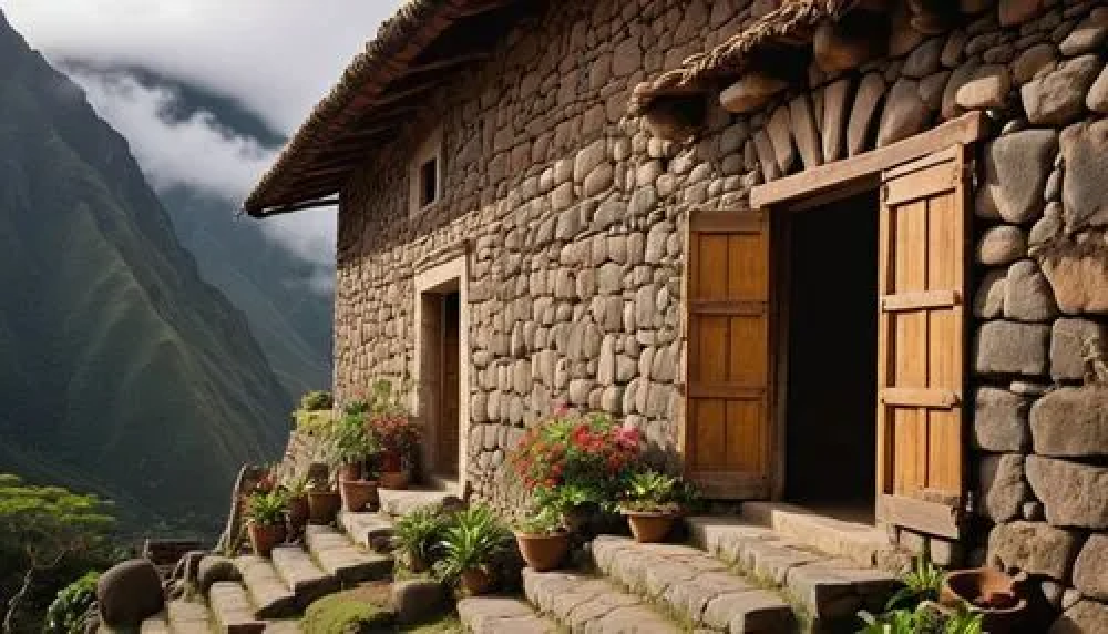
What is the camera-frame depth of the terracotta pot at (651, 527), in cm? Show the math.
Opposite edges: (624, 515), (678, 517)
Real span parallel to the image plane ≈ 31.6 cm
Span in the image = √((678 - 624)² + (517 - 515)²) = 54 px
Focal length ≈ 1040 px
Depth = focal length · real span / span in the image = 1040 · 31.6 / 54 = 608.6 cm
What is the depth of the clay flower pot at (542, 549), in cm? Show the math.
Opposite edges: (517, 545), (569, 545)
Real span parallel to the image plane ≈ 31.1 cm
Span in the image = 569 - 517 = 52 px
Depth = focal length · real span / span in the image = 1040 · 31.1 / 52 = 622.0 cm
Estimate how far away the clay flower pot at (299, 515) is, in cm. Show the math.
Opposite edges: (298, 494), (298, 532)
Real span parallel to the image plane ≈ 36.0 cm
Span in the image = 532 - 494 = 38 px
Depth = focal length · real span / span in the image = 1040 · 36.0 / 38 = 985.3 cm
